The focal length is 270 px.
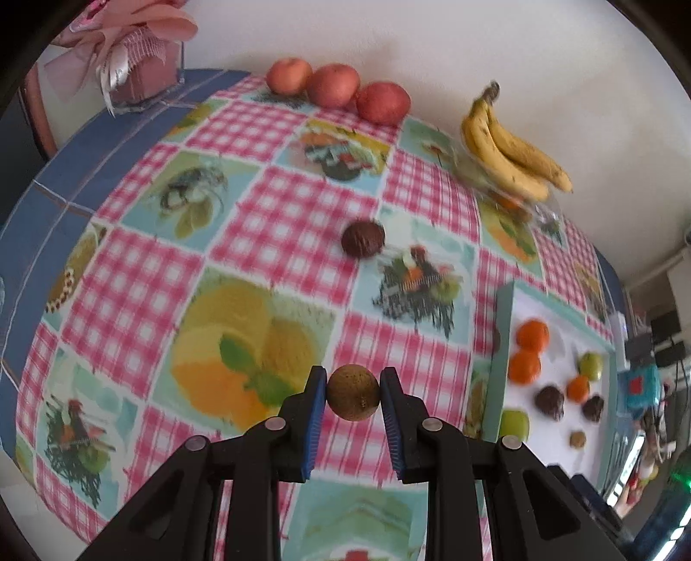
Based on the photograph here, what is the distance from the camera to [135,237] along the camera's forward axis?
0.551 feet

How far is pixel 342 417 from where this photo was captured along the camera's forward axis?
10.9 centimetres

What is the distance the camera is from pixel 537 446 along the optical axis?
0.190 m

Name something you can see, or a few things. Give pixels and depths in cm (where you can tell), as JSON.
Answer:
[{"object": "pink bouquet", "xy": [130, 52]}, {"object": "dark avocado", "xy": [363, 238], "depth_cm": 19.4}, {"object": "small brown kiwi", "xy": [353, 392], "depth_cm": 10.2}]

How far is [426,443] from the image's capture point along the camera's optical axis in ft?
0.220

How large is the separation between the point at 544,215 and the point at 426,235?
0.187 metres

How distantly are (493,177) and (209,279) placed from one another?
312 mm

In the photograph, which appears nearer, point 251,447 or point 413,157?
point 251,447

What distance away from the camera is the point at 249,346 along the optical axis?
0.168 m

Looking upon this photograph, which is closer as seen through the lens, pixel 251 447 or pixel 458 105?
pixel 251 447

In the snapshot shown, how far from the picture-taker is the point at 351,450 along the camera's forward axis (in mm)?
159

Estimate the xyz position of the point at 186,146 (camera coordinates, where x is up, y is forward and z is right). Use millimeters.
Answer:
(172, 212, -179)

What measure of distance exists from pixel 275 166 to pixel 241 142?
59mm

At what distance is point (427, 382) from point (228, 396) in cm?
14.3

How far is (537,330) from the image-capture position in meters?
0.202

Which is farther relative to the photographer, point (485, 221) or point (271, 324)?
point (485, 221)

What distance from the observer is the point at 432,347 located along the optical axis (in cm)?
20.2

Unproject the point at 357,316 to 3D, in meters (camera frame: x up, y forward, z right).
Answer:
(-0.009, 0.196, 0.006)
